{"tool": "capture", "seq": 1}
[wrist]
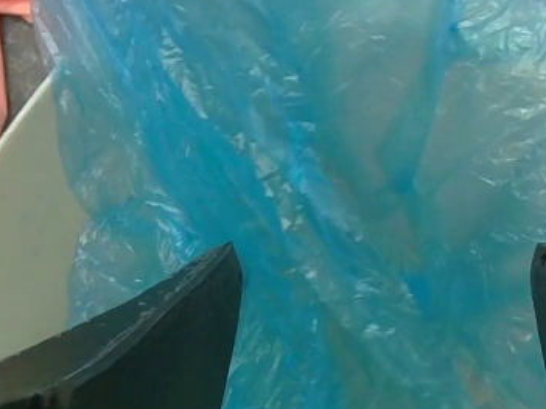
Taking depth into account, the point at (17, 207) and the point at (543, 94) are 129 mm apart.
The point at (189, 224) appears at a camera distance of 165 mm.
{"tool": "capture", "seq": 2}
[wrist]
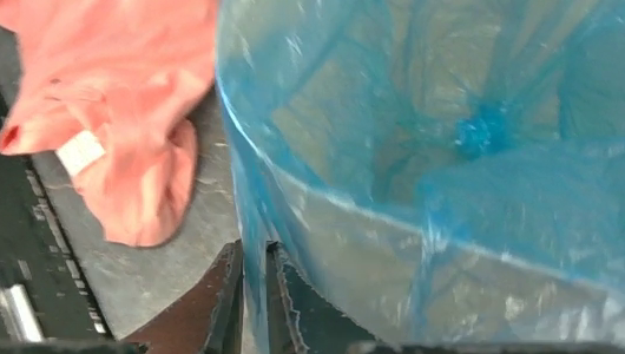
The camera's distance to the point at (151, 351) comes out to 71 mm.
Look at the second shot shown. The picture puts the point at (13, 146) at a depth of 389 mm.
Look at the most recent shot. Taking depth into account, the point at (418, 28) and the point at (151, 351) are 249 mm apart.
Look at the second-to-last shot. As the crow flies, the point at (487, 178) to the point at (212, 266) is 82 mm.
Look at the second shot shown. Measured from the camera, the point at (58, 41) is 437 mm away.
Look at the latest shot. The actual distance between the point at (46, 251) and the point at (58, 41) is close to 187 mm.
